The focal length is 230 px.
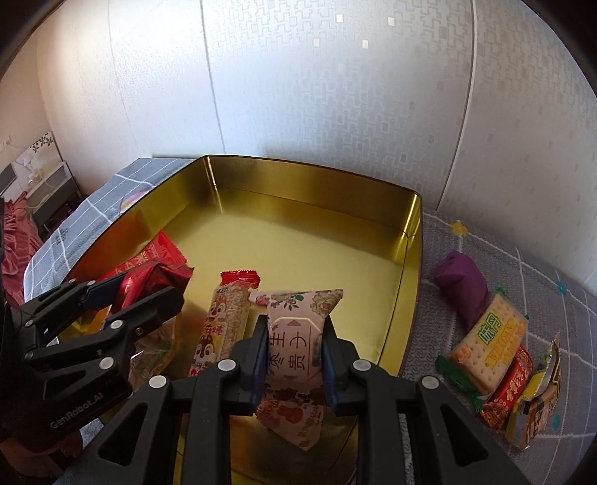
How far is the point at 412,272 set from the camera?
0.145 meters

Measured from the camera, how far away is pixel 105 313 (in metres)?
0.156

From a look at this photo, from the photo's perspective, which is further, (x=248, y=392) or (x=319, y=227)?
(x=319, y=227)

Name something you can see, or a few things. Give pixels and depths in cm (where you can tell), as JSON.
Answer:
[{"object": "small red packet", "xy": [507, 392]}, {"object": "purple packet", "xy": [462, 284], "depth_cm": 14.8}, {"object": "cracker pack", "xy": [488, 339]}, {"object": "pink floral packet", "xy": [294, 346], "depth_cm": 9.9}, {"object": "squirrel-print bar", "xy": [220, 328], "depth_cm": 13.9}, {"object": "yellow packet", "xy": [537, 406]}]

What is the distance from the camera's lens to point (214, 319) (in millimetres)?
143

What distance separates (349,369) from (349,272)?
12.7cm

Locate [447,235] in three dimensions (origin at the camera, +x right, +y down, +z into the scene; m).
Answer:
(0.173, -0.030, 0.216)

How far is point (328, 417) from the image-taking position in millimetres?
122

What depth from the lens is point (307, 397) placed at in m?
0.101

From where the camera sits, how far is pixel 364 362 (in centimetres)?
7.9

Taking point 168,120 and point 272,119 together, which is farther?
point 168,120

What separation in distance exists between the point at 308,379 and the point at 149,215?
249mm

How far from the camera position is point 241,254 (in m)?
0.218

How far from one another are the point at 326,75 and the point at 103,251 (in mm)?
340

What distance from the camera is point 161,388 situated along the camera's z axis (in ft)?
0.196

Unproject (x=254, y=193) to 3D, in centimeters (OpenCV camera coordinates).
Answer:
(-5.1, -8.8, 28.4)

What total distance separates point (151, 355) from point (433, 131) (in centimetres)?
36.2

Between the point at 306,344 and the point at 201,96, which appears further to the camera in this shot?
the point at 201,96
